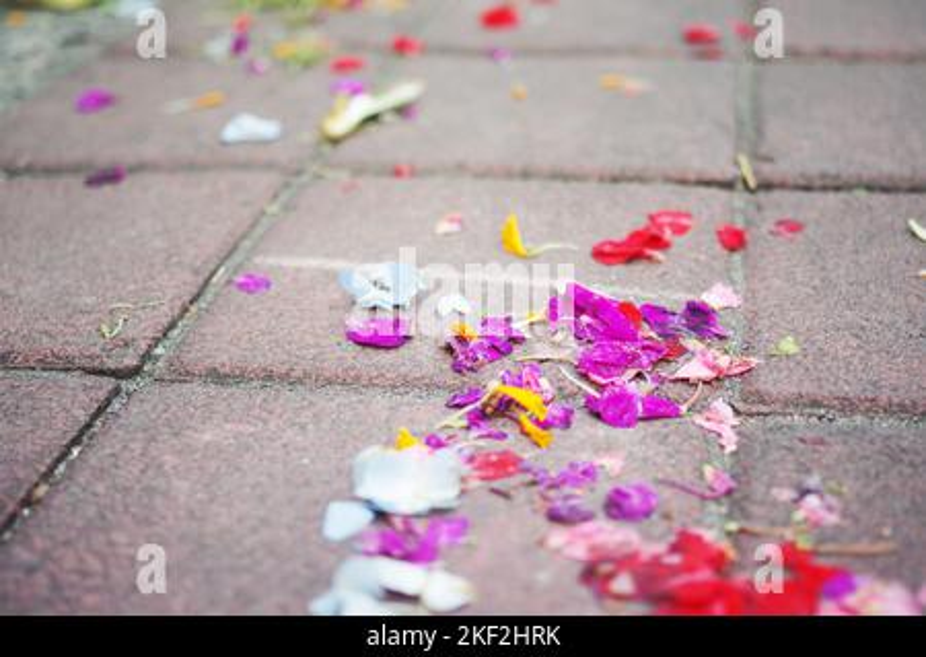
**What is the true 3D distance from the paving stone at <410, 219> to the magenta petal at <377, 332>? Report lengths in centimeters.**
13.1 centimeters.

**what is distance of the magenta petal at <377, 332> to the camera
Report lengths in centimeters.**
69.8 centimeters.

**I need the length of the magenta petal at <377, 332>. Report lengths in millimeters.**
31 millimeters.

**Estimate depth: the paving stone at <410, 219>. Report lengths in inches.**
31.9 inches.

